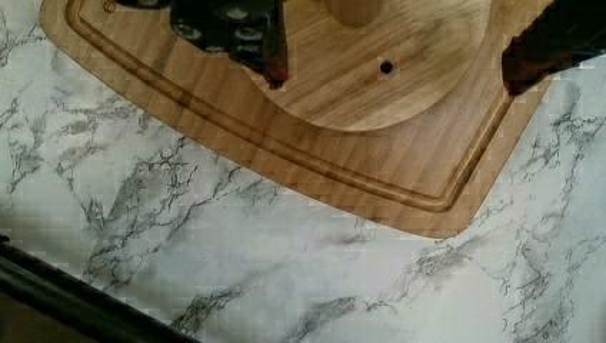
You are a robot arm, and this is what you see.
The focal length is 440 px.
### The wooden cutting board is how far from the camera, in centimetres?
approximately 26.8cm

